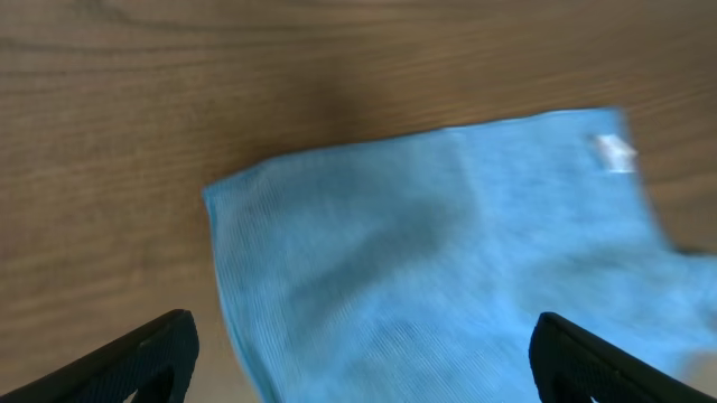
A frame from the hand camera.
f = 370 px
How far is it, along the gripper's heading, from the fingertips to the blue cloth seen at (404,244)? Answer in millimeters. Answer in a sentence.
To be level with the blue cloth seen at (404,244), the gripper must still advance 125 millimetres.
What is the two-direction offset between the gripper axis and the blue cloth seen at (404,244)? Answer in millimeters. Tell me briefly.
Move 28 millimetres to the right and 54 millimetres down.
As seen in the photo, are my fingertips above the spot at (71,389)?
Yes.
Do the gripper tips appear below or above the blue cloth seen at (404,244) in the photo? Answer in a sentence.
The gripper tips appear below the blue cloth seen at (404,244) in the photo.
